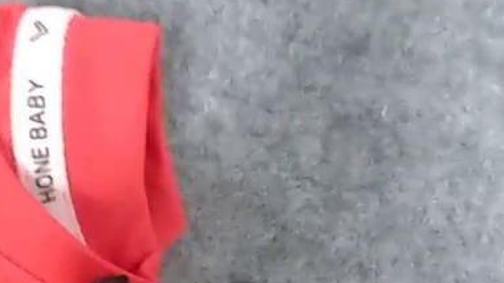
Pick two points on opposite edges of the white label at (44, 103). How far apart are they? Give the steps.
True size: about 4.6 cm
Edges: (41, 7), (48, 211)
Apparent size = sqrt((48 - 41)^2 + (211 - 7)^2) = 204 px
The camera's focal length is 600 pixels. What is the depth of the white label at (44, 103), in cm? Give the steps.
Distance = focal length * true size / apparent size = 600 * 4.6 / 204 = 13.5 cm
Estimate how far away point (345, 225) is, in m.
0.170
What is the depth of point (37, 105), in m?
0.134
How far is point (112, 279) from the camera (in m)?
0.131
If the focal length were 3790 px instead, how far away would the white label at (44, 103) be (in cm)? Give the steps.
Distance = focal length * true size / apparent size = 3790 * 4.6 / 204 = 85.5 cm
